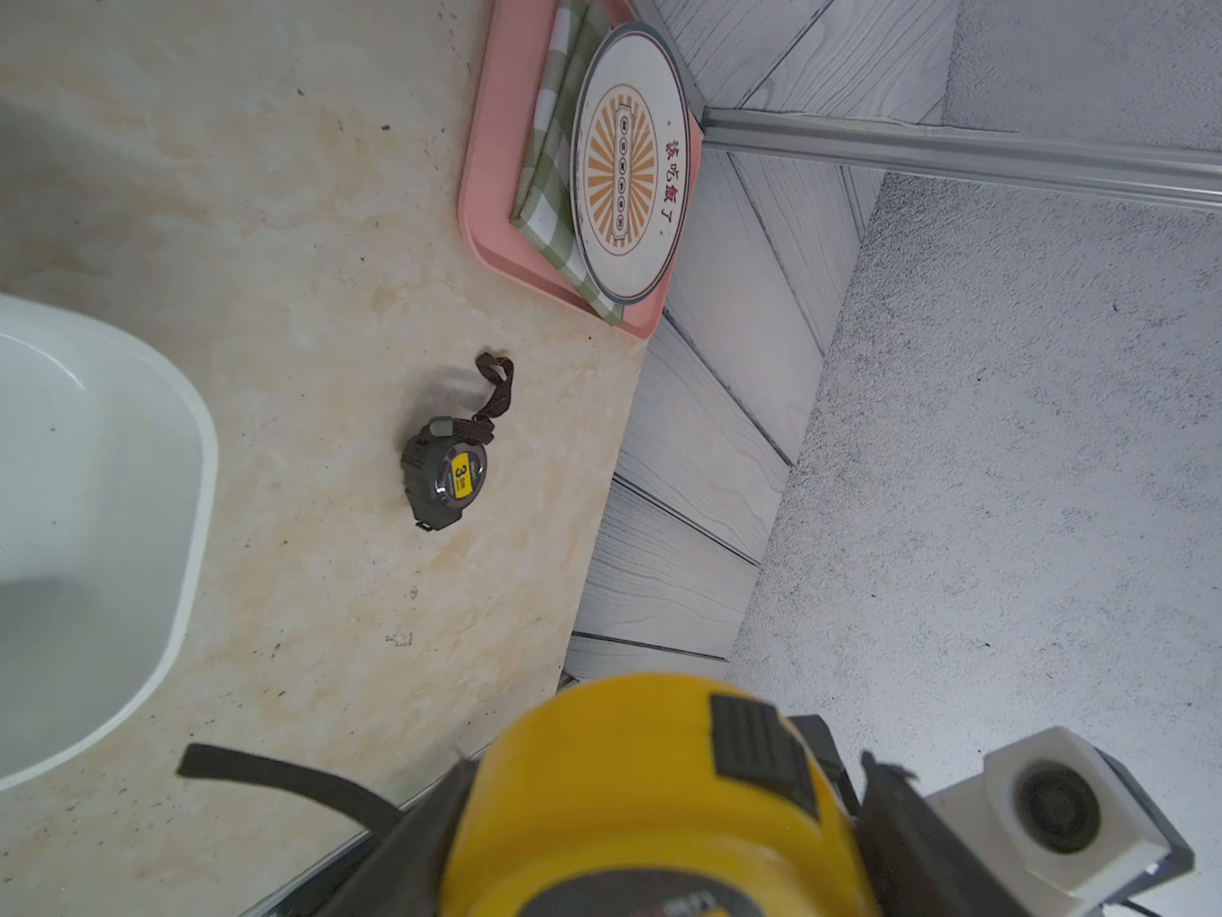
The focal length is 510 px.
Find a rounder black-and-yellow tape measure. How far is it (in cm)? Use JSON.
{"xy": [444, 456], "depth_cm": 35.9}
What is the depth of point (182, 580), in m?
0.215
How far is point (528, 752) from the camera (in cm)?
7.3
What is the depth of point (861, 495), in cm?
60.7
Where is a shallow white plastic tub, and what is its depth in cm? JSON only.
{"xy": [63, 447], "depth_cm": 21.5}
